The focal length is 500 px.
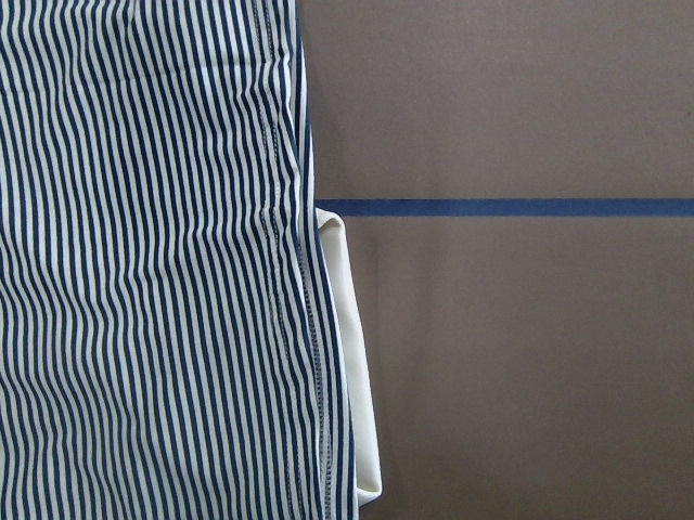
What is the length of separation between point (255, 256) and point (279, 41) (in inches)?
4.68

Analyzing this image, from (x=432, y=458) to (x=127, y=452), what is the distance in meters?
0.172

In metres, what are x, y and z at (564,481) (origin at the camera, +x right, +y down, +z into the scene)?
(0.123, 0.127, 0.284)

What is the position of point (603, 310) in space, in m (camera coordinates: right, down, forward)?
(0.143, 0.029, 0.282)

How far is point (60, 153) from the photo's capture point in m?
0.285

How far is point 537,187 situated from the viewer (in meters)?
0.282

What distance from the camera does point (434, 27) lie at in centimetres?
28.2

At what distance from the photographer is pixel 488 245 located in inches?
11.15

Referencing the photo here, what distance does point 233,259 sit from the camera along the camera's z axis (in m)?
0.276

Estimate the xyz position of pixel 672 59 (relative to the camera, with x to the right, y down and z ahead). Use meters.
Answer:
(0.181, -0.111, 0.278)

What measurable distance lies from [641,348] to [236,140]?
254 millimetres

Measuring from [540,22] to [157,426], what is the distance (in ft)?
1.022

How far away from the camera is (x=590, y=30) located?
0.280 meters

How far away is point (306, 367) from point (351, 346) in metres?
0.028

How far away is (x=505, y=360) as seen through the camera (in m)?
0.284

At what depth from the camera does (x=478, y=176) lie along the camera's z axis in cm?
28.3

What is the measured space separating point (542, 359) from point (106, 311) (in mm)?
248

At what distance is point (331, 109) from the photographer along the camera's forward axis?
0.932 ft
